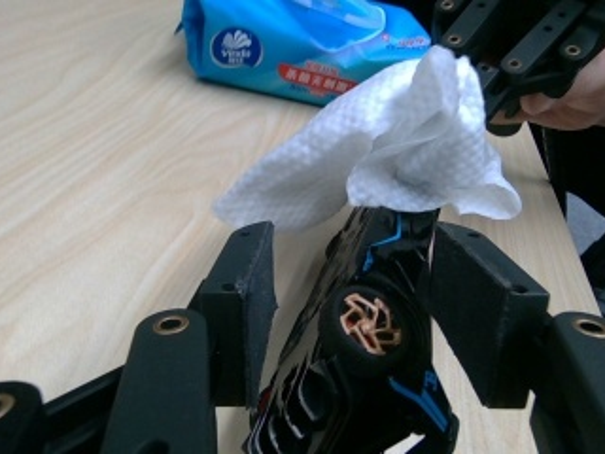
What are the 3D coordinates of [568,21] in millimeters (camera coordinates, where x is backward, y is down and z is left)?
(-153, -79, -102)

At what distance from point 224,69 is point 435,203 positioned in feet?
0.713

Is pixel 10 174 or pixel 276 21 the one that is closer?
pixel 10 174

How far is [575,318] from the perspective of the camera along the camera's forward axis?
0.065m

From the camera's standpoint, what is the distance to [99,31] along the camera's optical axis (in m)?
0.339

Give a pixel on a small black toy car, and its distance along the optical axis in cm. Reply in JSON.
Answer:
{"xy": [362, 320], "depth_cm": 8.4}

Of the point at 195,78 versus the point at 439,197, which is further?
the point at 195,78

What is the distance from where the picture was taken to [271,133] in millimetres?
284

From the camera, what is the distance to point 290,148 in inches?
5.57

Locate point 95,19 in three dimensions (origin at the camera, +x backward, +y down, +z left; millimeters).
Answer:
(-354, -176, 176)

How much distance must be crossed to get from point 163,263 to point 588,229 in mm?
1820

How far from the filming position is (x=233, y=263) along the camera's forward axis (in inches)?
3.21

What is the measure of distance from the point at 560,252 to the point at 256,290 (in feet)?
0.819

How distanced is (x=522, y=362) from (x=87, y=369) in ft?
0.445

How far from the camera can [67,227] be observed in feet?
0.608

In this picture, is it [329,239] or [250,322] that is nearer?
[250,322]

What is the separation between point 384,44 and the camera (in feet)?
1.027

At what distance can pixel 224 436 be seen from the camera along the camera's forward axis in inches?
5.18
